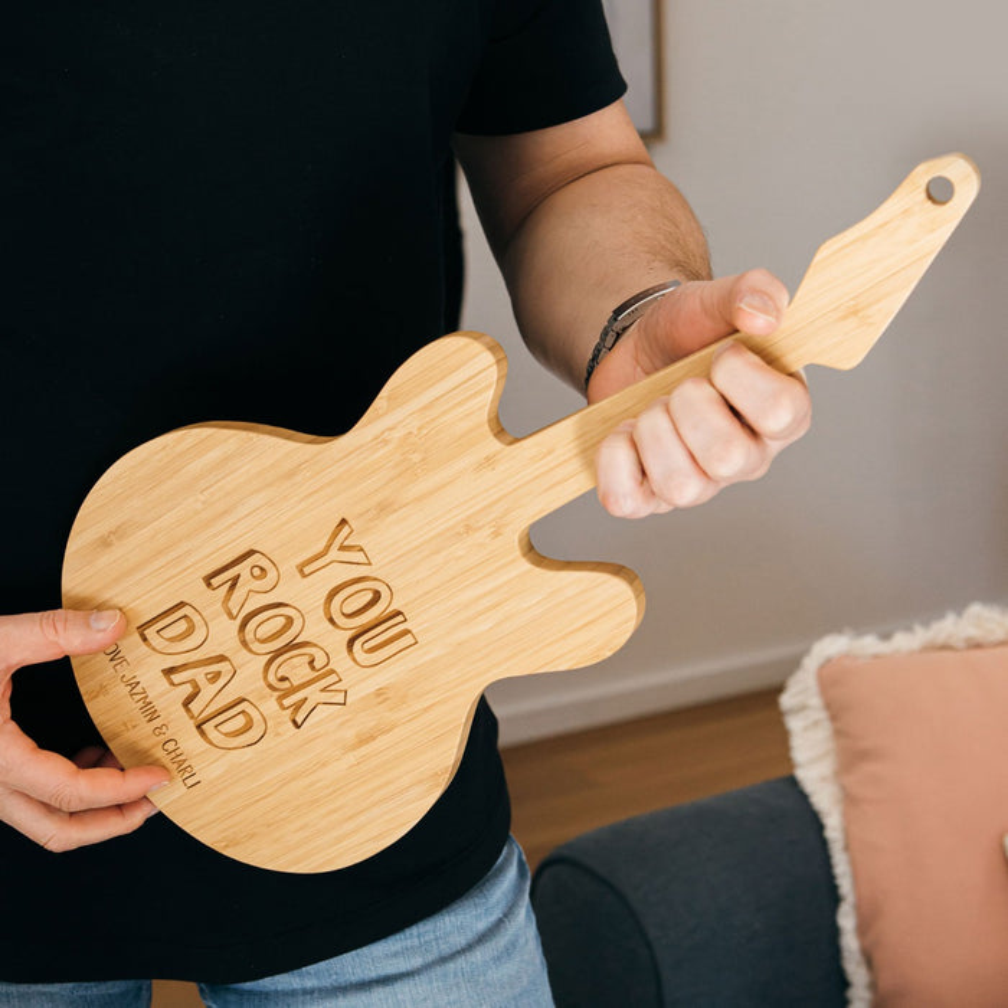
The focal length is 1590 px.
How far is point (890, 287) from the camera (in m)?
0.661
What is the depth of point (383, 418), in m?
0.737
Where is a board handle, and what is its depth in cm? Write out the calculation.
Location: (804, 331)
Edges: (523, 496), (977, 189)
Apparent size = sqrt((977 - 523)^2 + (496 - 189)^2) = 548 px
Real size ≈ 23.0 cm
Depth = focal length * real size / apparent size = 1590 * 23.0 / 548 = 66.7 cm
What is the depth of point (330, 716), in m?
0.772
